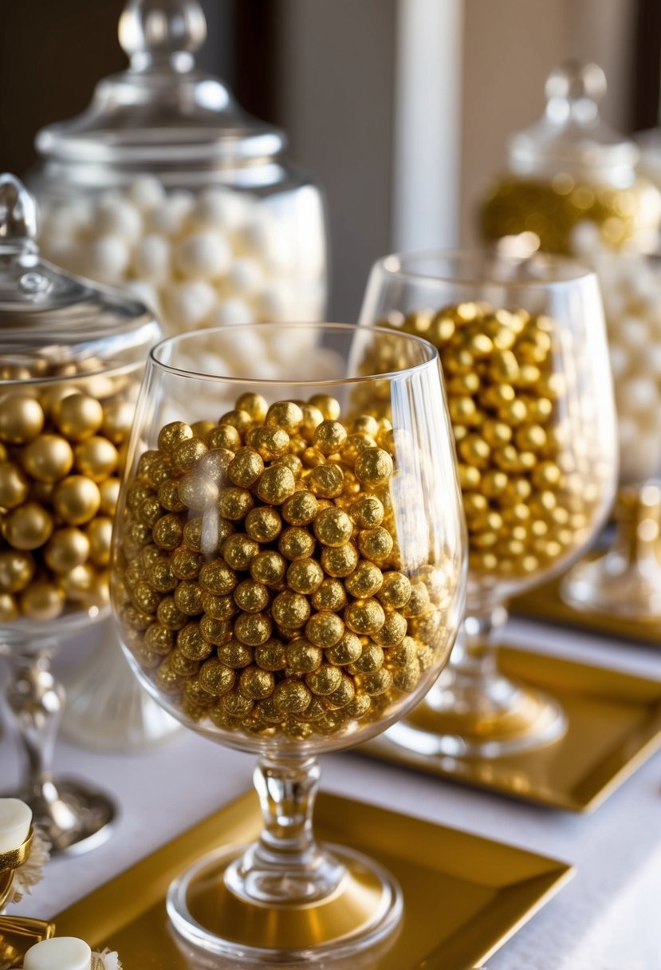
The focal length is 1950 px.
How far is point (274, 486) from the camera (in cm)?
54.8
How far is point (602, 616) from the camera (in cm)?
84.0
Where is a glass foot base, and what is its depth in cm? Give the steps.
Location: (285, 923)
Endpoints: (169, 915), (401, 911)
Size in the image = sqrt((401 - 169)^2 + (915 - 911)^2) = 232 px
True size ≈ 7.3 cm
Distance from the camera = focal length * true size / size in the image = 1950 * 7.3 / 232 = 61.4 cm
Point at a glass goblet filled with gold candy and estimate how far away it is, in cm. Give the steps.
Location: (291, 601)
Endpoints: (277, 960), (296, 329)
Size in the image = sqrt((296 - 277)^2 + (960 - 329)^2) = 631 px
True size ≈ 18.4 cm
Distance from the camera = focal length * true size / size in the image = 1950 * 18.4 / 631 = 56.9 cm
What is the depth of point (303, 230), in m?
0.800
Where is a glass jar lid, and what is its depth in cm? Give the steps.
Location: (572, 129)
Endpoints: (549, 174), (601, 69)
Size in the image = sqrt((601 - 549)^2 + (174 - 69)^2) = 117 px
True size ≈ 6.0 cm
Distance from the camera = focal length * true size / size in the image = 1950 * 6.0 / 117 = 100.0 cm
